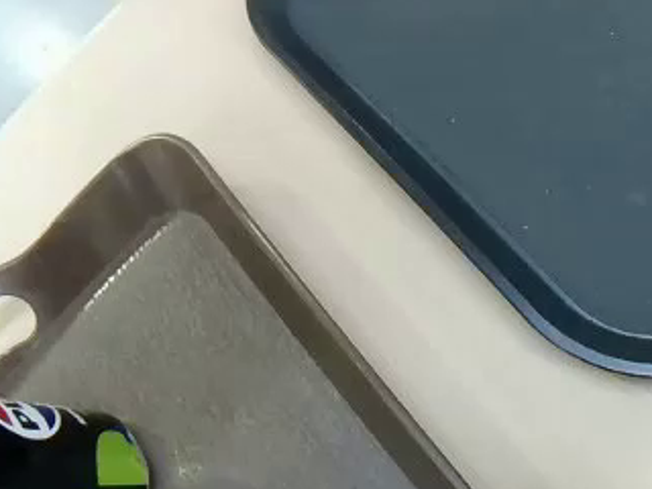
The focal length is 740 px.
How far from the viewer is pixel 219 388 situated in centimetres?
26.9

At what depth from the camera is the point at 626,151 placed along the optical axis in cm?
24.1

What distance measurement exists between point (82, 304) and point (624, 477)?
0.22m

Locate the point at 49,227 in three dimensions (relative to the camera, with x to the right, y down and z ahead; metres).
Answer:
(-0.114, -0.009, 0.292)

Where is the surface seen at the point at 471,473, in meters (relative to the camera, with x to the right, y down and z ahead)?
(0.048, 0.076, 0.233)

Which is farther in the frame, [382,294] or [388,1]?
[388,1]

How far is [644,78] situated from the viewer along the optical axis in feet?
0.81

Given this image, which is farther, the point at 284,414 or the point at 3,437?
the point at 284,414

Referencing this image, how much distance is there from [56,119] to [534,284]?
9.26 inches

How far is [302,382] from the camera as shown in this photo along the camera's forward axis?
0.26 m

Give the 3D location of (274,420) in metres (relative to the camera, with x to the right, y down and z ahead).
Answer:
(-0.019, 0.062, 0.258)

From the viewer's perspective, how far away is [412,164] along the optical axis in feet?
0.87

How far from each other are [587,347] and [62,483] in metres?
0.18

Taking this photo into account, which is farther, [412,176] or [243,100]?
[243,100]

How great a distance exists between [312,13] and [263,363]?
5.68 inches

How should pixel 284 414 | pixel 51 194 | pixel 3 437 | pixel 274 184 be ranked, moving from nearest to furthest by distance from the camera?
1. pixel 3 437
2. pixel 284 414
3. pixel 274 184
4. pixel 51 194

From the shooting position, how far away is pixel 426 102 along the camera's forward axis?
0.27 m

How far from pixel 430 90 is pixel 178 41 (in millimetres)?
123

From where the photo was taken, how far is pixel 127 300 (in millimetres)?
293

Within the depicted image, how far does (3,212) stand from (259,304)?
0.499 ft

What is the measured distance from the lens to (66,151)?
331 mm

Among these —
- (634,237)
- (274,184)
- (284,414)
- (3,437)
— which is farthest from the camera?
(274,184)

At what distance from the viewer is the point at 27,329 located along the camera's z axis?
30.7 centimetres
